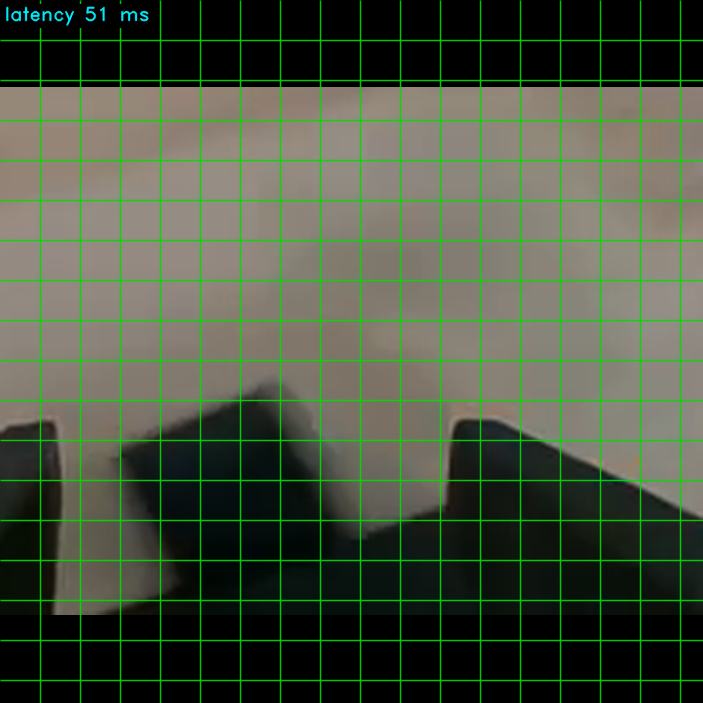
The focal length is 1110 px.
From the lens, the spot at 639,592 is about 3 inches away.
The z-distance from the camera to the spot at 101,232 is 5 inches.
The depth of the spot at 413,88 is 6 inches.
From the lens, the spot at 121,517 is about 5 inches away.
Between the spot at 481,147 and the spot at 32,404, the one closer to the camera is the spot at 32,404.
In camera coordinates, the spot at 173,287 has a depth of 5 inches.
